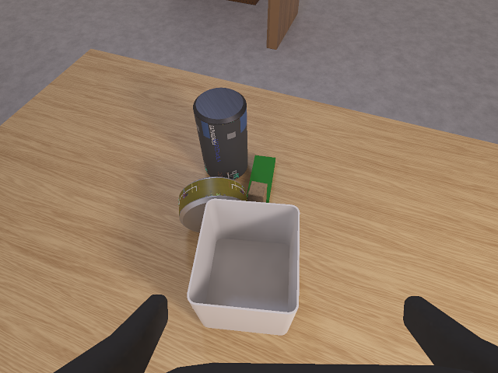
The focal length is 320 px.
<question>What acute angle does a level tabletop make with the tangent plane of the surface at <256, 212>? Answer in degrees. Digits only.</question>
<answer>90</answer>
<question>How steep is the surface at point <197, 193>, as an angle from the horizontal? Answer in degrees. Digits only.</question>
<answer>21</answer>
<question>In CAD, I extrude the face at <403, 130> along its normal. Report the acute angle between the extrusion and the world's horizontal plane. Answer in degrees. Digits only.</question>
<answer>90</answer>
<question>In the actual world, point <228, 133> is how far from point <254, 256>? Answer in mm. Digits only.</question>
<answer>156</answer>
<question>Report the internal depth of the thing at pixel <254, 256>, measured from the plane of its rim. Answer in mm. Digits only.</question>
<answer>93</answer>
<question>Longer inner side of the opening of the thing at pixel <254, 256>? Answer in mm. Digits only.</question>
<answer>107</answer>
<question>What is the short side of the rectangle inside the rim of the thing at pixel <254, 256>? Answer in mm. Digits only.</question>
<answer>95</answer>
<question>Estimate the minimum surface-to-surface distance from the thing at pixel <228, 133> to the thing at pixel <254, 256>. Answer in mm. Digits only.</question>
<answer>89</answer>
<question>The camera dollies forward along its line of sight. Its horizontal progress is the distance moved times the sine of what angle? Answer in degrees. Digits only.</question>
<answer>35</answer>
